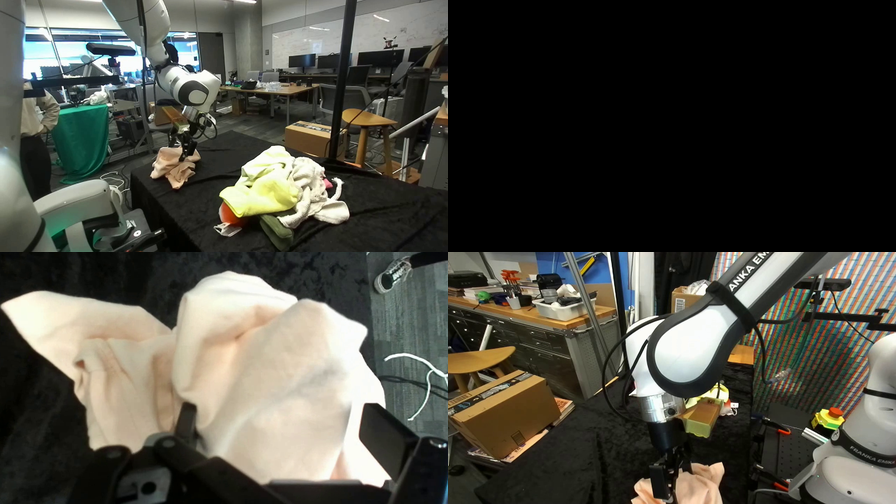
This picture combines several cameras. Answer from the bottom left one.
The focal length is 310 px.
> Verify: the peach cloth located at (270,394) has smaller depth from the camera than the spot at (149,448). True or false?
False.
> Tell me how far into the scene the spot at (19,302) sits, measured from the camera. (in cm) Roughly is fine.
The camera is 17 cm from the spot at (19,302).
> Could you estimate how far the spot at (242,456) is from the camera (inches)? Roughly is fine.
6 in from the camera.
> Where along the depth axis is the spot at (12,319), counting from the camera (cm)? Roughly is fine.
It's about 17 cm away.
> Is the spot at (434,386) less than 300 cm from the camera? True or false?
True.
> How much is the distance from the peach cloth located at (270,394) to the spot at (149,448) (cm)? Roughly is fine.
I'd say 6 cm.
